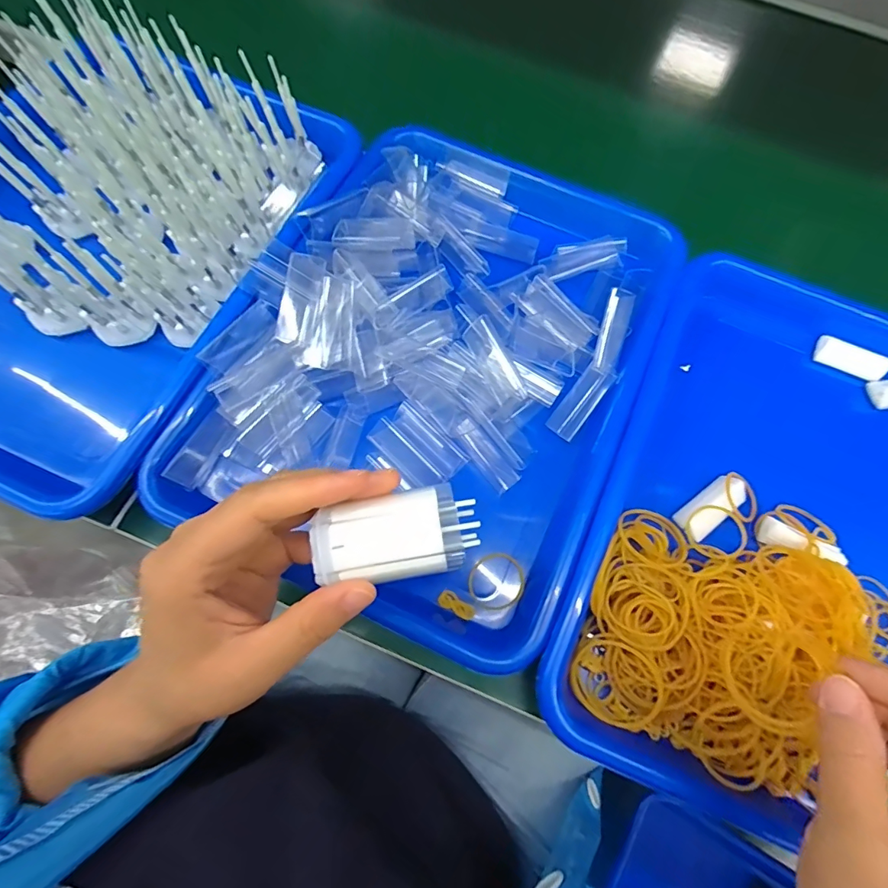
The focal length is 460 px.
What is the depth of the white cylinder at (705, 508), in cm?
28.1
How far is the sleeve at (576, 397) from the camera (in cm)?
30.3
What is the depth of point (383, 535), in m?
0.189
